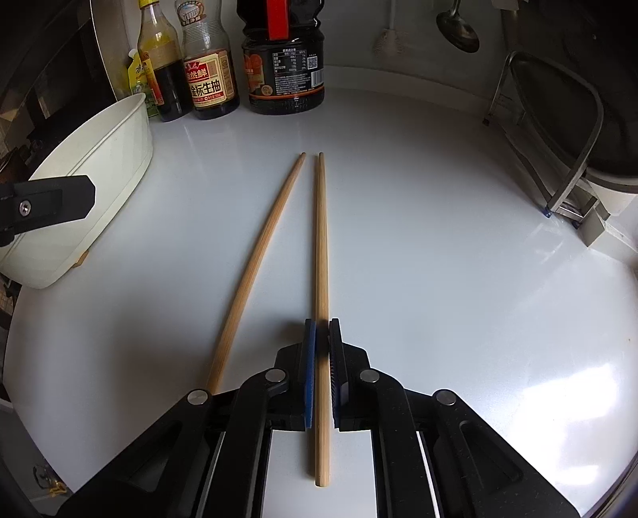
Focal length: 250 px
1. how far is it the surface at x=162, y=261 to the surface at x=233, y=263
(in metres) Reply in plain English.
A string stretched from the surface at x=162, y=261 to the surface at x=233, y=263 would measure 0.060 m.
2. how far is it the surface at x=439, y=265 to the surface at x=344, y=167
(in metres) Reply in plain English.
A string stretched from the surface at x=439, y=265 to the surface at x=344, y=167 would measure 0.116 m.
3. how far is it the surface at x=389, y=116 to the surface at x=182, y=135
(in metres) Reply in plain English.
A string stretched from the surface at x=389, y=116 to the surface at x=182, y=135 would measure 0.275 m.
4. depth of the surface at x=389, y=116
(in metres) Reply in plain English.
The surface at x=389, y=116 sits 0.261 m from the camera.
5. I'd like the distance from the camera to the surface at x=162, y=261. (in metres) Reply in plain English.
The surface at x=162, y=261 sits 0.153 m from the camera.
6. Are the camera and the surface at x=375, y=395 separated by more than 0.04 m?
yes
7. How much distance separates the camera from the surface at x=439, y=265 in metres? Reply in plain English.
The distance from the camera to the surface at x=439, y=265 comes out to 0.150 m.
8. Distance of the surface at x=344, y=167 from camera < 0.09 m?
no
